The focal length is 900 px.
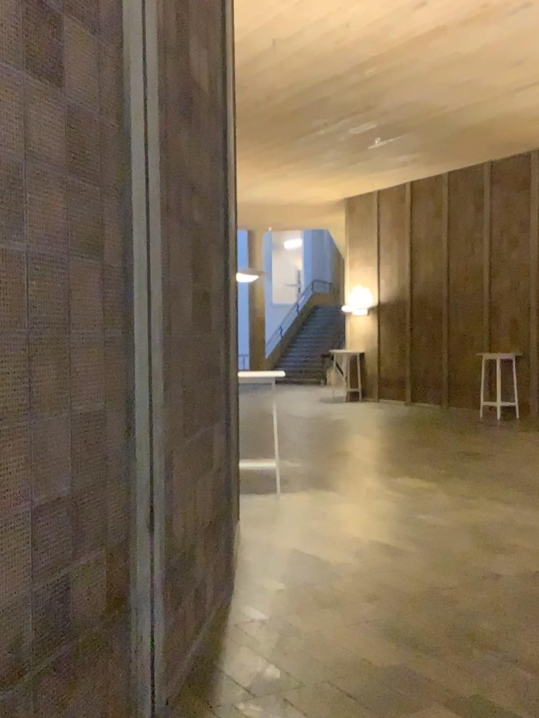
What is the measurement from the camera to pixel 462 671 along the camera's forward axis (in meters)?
3.99

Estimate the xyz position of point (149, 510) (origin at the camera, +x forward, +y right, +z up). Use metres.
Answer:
(3.52, -0.46, -0.59)

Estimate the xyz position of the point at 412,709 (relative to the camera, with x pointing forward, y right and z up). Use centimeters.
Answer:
(363, 58, -142)

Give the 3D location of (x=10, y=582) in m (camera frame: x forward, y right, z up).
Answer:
(2.54, -0.72, -0.62)

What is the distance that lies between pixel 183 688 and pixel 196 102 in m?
2.83

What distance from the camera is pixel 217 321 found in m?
4.80

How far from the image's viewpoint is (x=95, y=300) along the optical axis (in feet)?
10.1

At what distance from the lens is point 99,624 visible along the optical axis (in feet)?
10.3

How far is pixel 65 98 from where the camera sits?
286 centimetres

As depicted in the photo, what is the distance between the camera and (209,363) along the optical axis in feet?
15.5

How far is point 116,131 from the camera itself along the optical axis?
3258mm

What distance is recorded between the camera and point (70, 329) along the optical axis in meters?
2.89

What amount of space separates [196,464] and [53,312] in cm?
200

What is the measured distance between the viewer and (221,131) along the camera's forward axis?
4816 mm
